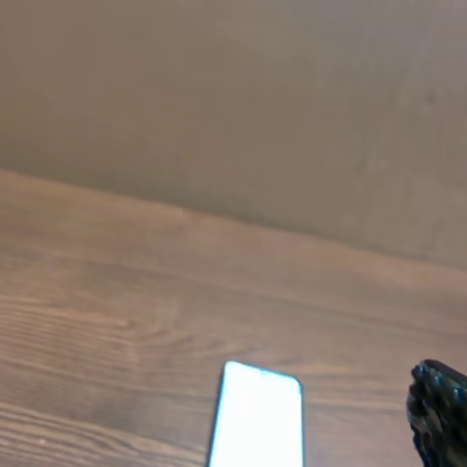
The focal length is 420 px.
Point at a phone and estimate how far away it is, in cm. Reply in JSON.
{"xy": [258, 415], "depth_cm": 36.2}
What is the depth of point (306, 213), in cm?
63.7
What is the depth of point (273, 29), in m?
0.514
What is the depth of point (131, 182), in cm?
66.3
